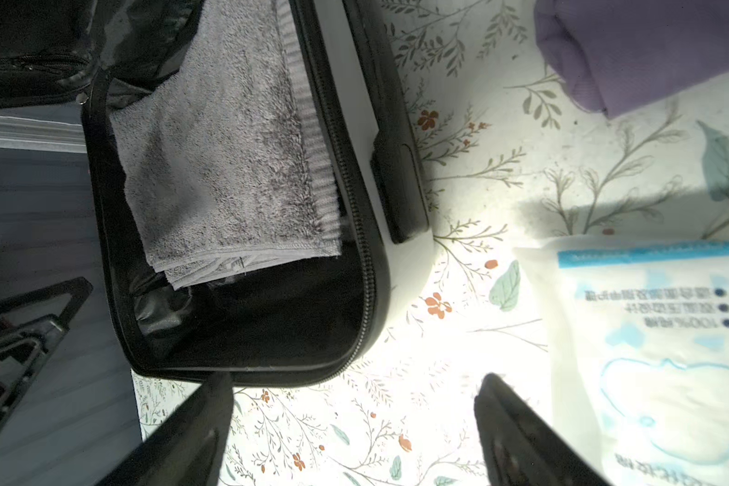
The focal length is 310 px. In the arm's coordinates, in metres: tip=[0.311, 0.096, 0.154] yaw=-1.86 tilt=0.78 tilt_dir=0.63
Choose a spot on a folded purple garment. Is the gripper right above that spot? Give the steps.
Folded purple garment: at (670, 17)
Where the gripper would land: (483, 289)
Error right in the picture ≈ 0.082 m
Error up in the picture ≈ 0.125 m
Picture right, in the arm's axes = (cos(yaw), sin(yaw)) = (cos(-1.86), sin(-1.86)) = (-0.285, -0.958)
Picture up, in the arm's axes = (-sin(yaw), cos(yaw)) = (0.958, -0.285)
Move = error right × picture right + error up × picture up = 0.082 × (-0.285, -0.958) + 0.125 × (0.958, -0.285) = (0.096, -0.114) m
New position = tip + move = (0.311, 0.096) + (0.096, -0.114) = (0.407, -0.018) m
Distance to move = √(0.096² + (-0.114)²) = 0.149 m
Lined up (within 0.02 m)? 0.149 ≥ 0.02, so no
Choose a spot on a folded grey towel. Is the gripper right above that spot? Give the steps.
Folded grey towel: at (235, 146)
Where the gripper would land: (483, 289)
Error right in the picture ≈ -0.177 m
Error up in the picture ≈ 0.100 m
Picture right, in the arm's axes = (cos(yaw), sin(yaw)) = (cos(-1.86), sin(-1.86)) = (-0.285, -0.958)
Picture up, in the arm's axes = (-sin(yaw), cos(yaw)) = (0.958, -0.285)
Move = error right × picture right + error up × picture up = -0.177 × (-0.285, -0.958) + 0.100 × (0.958, -0.285) = (0.146, 0.141) m
New position = tip + move = (0.311, 0.096) + (0.146, 0.141) = (0.457, 0.237) m
Distance to move = √(0.146² + 0.141²) = 0.203 m
Lined up (within 0.02 m)? 0.203 ≥ 0.02, so no
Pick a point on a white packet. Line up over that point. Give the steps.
White packet: at (674, 351)
Where the gripper would land: (483, 289)
Error right in the picture ≈ 0.084 m
Error up in the picture ≈ -0.003 m
Picture right, in the arm's axes = (cos(yaw), sin(yaw)) = (cos(-1.86), sin(-1.86)) = (-0.285, -0.958)
Picture up, in the arm's axes = (-sin(yaw), cos(yaw)) = (0.958, -0.285)
Move = error right × picture right + error up × picture up = 0.084 × (-0.285, -0.958) + (-0.003) × (0.958, -0.285) = (-0.027, -0.080) m
New position = tip + move = (0.311, 0.096) + (-0.027, -0.080) = (0.284, 0.016) m
Distance to move = √((-0.027)² + (-0.080)²) = 0.084 m
Lined up before moving (within 0.02 m)? 0.084 ≥ 0.02, so no
